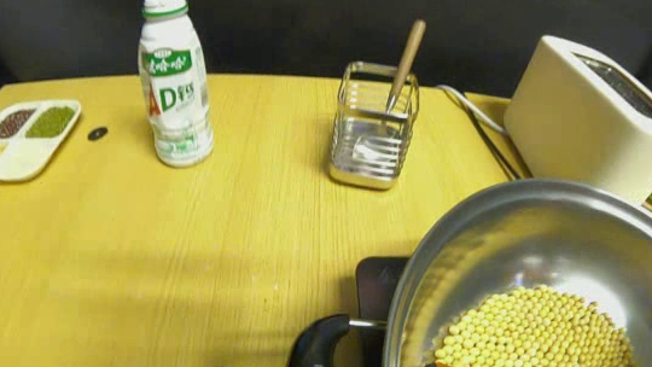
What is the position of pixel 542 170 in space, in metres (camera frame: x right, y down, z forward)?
(0.254, -0.019, 0.404)

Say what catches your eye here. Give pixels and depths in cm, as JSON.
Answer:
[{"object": "steel pot", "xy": [571, 246], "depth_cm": 24.2}, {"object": "drink bottle", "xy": [175, 81], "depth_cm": 32.9}, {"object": "spoon", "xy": [372, 138], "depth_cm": 38.1}, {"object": "round wooden table", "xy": [76, 277], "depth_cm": 28.4}, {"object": "black induction cooktop", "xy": [382, 279], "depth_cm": 25.6}, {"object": "divided dish", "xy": [19, 138], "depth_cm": 38.3}]

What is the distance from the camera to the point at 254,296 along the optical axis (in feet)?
0.970

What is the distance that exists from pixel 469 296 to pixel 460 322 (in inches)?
0.83

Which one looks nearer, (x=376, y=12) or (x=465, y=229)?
(x=465, y=229)

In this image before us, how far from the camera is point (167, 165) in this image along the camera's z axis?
15.93 inches

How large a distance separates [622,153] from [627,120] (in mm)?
38

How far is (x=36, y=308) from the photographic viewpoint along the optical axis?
0.822 feet

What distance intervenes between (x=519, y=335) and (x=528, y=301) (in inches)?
1.27

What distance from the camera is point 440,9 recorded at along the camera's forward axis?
0.577 metres

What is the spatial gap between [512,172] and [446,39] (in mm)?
328

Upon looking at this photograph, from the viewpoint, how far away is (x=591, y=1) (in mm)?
541

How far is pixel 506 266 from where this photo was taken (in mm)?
245

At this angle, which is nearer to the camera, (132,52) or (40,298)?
(40,298)

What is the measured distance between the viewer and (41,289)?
0.266 m

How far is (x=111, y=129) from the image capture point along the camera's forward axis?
0.445m

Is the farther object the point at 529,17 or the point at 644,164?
the point at 529,17

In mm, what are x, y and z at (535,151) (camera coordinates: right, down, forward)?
(256, -47, 423)
